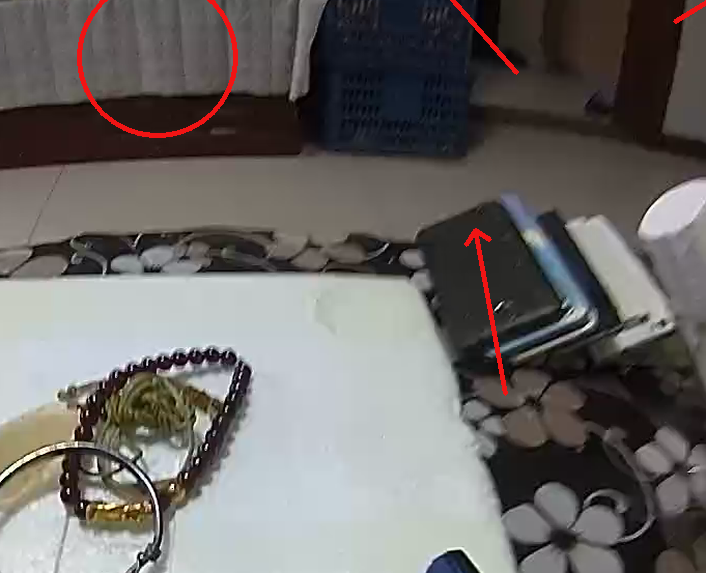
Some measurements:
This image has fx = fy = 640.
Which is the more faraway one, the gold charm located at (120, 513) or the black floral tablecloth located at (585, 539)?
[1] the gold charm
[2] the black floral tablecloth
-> [2]
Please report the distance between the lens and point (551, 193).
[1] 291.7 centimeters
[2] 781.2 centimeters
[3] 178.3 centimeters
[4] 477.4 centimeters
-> [3]
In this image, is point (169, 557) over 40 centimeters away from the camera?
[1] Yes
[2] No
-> [2]
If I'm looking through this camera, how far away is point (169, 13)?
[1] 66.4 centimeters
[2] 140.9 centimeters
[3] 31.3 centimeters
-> [2]
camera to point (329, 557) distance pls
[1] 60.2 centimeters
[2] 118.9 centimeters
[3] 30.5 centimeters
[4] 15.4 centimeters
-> [4]
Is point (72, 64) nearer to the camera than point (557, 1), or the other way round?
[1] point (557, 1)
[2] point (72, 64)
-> [2]
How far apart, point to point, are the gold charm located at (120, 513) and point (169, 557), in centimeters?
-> 1.8 centimeters
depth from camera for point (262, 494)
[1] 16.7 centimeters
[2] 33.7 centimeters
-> [1]
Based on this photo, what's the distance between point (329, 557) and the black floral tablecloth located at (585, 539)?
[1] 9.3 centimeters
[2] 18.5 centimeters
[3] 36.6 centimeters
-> [2]
